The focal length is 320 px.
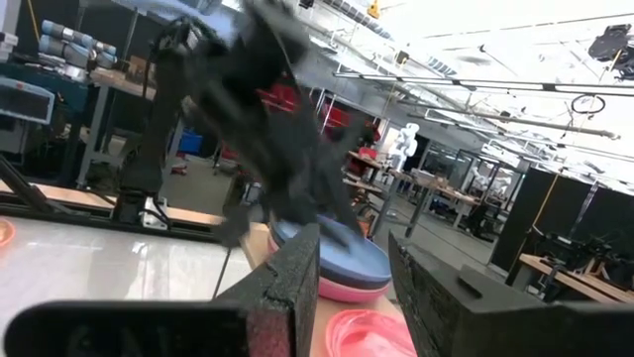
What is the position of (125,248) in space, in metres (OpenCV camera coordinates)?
(-0.364, 0.129, 0.599)

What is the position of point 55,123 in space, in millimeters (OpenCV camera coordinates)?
(-1822, -392, 2201)

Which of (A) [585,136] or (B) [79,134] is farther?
(A) [585,136]

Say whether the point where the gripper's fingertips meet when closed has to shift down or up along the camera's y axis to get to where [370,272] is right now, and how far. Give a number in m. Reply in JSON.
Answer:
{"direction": "down", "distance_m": 0.099}

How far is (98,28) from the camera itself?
130.67 inches

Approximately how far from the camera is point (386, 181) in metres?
3.869

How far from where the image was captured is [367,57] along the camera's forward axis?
482.8 cm

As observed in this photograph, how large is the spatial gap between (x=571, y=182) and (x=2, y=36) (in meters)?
4.906

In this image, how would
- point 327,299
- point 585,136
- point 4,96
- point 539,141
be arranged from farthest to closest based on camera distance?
point 539,141 → point 585,136 → point 4,96 → point 327,299

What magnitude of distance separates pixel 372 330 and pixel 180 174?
11.661ft

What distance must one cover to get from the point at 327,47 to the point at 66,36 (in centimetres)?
328.2

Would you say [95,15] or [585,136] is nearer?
[95,15]

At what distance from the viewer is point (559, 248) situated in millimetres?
2333

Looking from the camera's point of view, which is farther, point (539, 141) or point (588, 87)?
point (539, 141)

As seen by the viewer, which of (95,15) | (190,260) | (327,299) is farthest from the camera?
(95,15)

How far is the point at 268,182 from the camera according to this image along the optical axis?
302 millimetres

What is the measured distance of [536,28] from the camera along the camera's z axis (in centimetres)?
359.1

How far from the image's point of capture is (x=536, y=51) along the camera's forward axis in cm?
385.6

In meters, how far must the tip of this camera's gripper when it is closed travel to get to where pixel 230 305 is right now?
0.076

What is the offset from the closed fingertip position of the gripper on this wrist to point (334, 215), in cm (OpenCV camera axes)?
(0.5, 1.7, 21.0)

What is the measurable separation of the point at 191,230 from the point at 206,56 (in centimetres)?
51.3

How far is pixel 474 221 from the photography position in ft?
17.816

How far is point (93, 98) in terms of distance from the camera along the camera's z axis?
7.389 feet

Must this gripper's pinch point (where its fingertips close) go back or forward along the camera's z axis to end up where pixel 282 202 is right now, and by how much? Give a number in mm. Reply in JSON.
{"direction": "forward", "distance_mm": 187}

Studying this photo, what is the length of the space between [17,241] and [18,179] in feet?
0.367

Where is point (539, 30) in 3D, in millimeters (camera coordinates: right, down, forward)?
(2510, -1698, 3596)

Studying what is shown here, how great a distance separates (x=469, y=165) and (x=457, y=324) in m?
5.721
